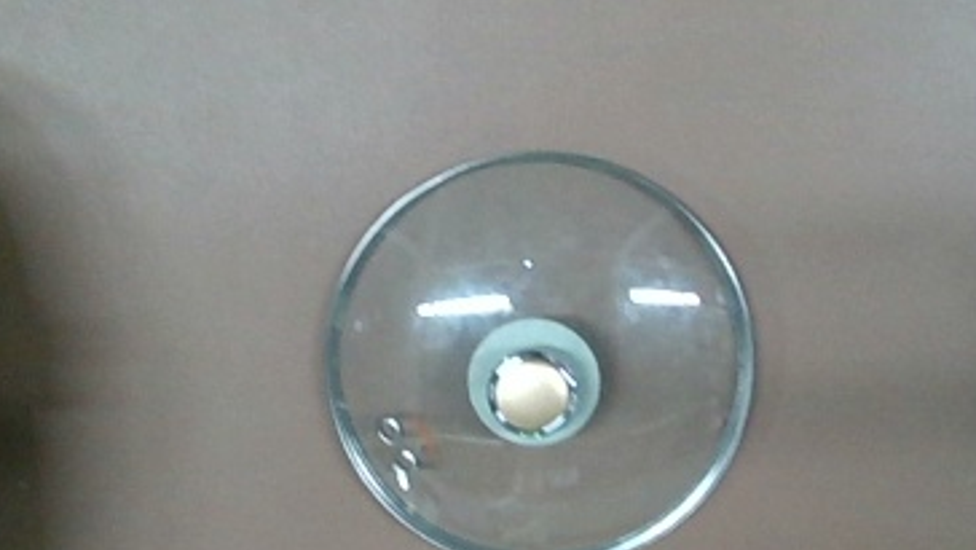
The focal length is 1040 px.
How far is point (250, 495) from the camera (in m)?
0.615
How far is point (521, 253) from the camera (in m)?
0.581
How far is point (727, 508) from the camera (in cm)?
60.6
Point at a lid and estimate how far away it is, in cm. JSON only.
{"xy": [534, 393], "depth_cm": 52.4}
